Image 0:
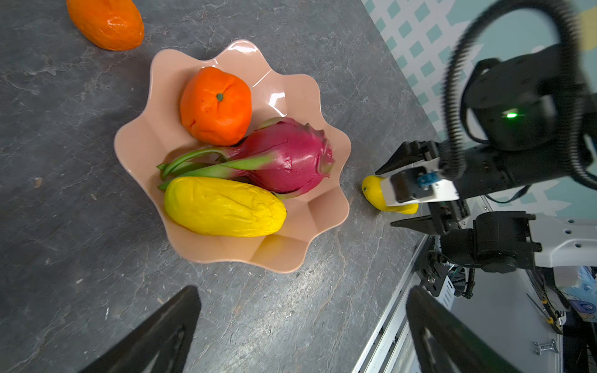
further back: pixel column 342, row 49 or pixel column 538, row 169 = Pixel column 342, row 49
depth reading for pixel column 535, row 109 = 7 inches
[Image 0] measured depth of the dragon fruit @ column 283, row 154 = 8 inches
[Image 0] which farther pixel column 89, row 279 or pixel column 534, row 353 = Pixel column 534, row 353
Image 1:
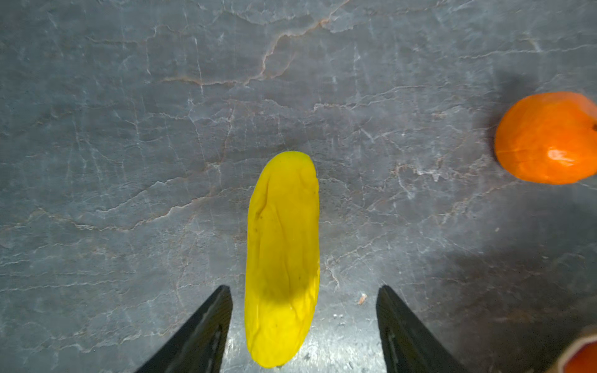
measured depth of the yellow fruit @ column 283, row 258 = 5 inches
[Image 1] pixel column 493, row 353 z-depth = 6 inches
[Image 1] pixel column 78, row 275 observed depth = 6 inches
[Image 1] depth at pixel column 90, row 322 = 6 inches
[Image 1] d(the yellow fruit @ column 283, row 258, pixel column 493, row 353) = 7 inches
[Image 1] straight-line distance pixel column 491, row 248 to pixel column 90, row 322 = 12 inches
